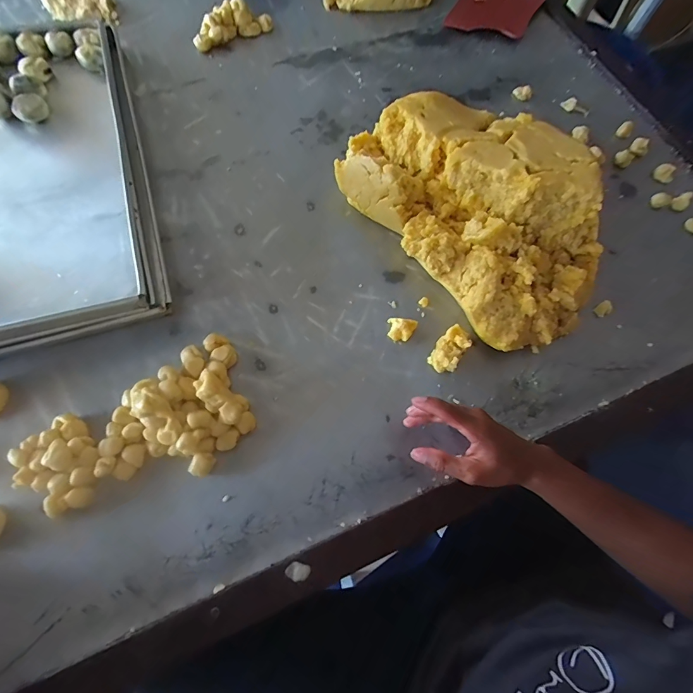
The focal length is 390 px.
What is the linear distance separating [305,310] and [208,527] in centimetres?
25.2

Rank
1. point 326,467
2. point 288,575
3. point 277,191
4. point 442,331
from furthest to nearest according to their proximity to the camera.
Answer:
point 277,191
point 442,331
point 326,467
point 288,575

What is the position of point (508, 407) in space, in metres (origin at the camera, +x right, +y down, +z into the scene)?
(0.181, 0.068, 0.433)

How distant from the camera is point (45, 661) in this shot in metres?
0.329

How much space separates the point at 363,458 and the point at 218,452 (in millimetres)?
150

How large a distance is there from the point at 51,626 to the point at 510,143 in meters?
0.658

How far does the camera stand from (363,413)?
42.4 centimetres

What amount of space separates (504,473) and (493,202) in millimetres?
290

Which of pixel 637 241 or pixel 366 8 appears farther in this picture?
pixel 366 8

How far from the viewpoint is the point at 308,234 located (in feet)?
1.636

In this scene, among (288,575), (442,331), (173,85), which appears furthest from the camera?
(173,85)

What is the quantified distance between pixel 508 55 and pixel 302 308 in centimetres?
60.4

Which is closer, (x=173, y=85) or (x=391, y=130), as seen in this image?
(x=391, y=130)

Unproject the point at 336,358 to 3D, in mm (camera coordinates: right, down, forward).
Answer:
(-12, 14, 446)

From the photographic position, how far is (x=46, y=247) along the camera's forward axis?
0.447 m

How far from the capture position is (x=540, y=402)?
436 millimetres

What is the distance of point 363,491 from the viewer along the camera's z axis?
393 mm

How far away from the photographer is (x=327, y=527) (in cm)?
38.2

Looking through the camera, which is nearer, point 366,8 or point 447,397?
point 447,397

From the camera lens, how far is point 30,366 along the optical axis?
1.397 ft

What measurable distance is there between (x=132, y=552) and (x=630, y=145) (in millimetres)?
796

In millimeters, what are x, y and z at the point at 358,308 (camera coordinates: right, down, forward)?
(14, -46, 469)

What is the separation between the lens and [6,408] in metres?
0.409
